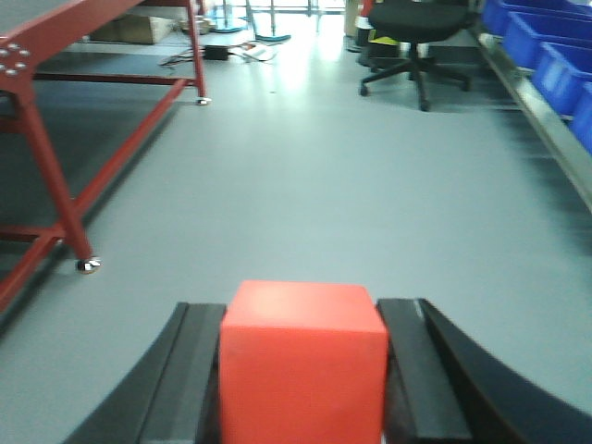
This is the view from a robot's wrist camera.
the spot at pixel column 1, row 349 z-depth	132.6 centimetres
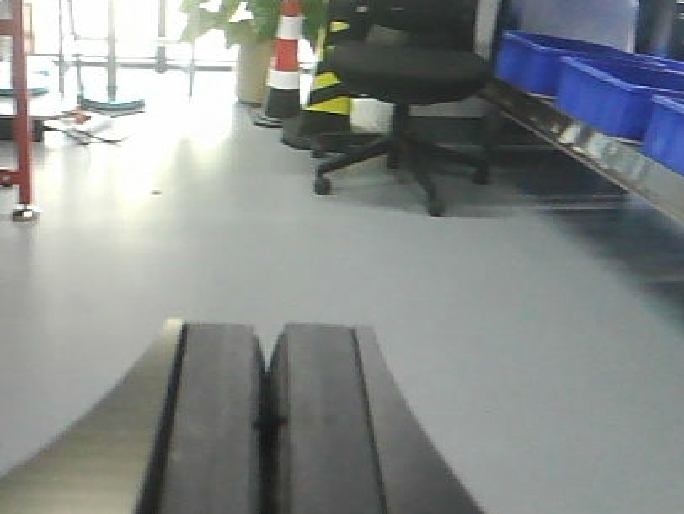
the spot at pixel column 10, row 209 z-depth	235.5 centimetres
